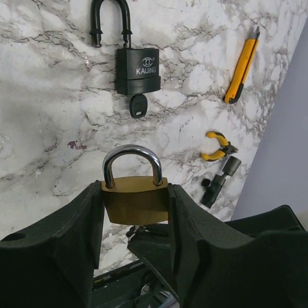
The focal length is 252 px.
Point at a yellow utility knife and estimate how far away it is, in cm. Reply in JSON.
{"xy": [242, 64], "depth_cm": 46.2}
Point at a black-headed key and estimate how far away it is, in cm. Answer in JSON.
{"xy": [138, 106], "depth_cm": 30.2}
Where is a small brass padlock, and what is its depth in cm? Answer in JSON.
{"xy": [135, 202], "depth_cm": 12.9}
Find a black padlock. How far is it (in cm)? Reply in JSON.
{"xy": [138, 70], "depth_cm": 27.4}
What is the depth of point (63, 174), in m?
0.282
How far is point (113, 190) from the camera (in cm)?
13.1
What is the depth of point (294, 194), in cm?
67.2
